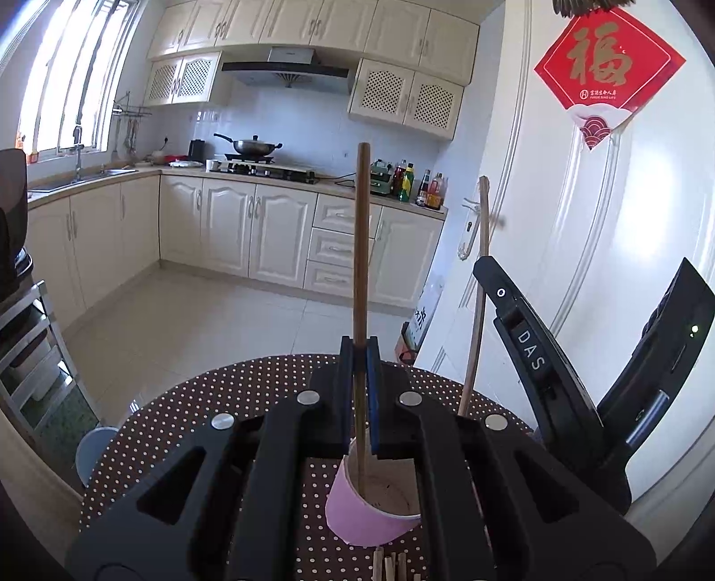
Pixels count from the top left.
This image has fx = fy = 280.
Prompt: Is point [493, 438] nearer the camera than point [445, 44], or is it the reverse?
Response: point [493, 438]

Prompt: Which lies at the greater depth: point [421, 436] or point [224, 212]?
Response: point [224, 212]

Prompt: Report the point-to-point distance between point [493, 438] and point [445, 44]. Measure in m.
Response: 2.08

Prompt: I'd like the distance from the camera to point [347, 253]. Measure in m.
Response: 1.74

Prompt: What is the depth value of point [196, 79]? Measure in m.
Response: 1.41

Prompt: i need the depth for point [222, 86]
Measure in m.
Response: 1.57

